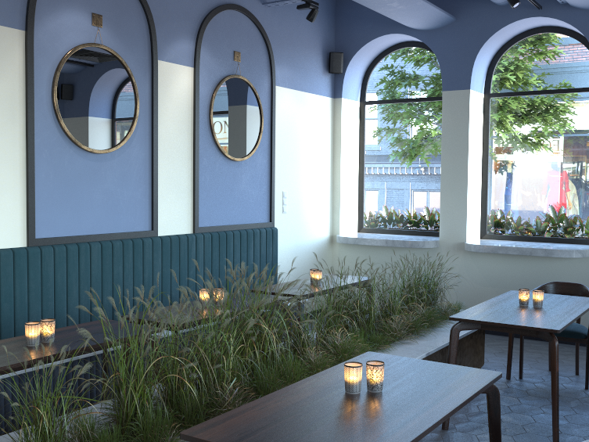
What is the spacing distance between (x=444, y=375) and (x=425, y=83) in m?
5.84

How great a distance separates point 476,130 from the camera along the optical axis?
7863mm

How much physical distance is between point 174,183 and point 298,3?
2.87 metres

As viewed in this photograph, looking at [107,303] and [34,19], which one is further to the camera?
[107,303]

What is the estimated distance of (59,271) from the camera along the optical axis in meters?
5.13

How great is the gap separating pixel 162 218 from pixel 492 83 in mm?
4217

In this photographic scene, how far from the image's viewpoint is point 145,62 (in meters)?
5.89

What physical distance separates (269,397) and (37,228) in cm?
292

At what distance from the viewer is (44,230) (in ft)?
16.8

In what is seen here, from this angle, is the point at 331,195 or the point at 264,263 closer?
the point at 264,263

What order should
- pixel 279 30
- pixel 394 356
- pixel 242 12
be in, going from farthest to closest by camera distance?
1. pixel 279 30
2. pixel 242 12
3. pixel 394 356

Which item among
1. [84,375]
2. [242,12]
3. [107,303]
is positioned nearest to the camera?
[84,375]

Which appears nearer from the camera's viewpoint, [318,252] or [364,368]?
[364,368]

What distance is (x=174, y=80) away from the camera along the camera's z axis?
20.3 feet

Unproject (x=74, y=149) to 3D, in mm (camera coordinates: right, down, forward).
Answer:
(-1680, -550, 5303)

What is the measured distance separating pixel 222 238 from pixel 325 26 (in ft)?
10.3

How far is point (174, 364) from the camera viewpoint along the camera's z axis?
3.20m

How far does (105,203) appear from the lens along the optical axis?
558 centimetres

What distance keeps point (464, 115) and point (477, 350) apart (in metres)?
2.95

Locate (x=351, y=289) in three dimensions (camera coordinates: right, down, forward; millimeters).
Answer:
(382, 456, 4646)

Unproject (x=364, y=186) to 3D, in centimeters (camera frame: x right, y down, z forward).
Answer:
(90, -44, 894)

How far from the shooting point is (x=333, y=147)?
8.59 meters

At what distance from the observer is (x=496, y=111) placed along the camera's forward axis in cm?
797
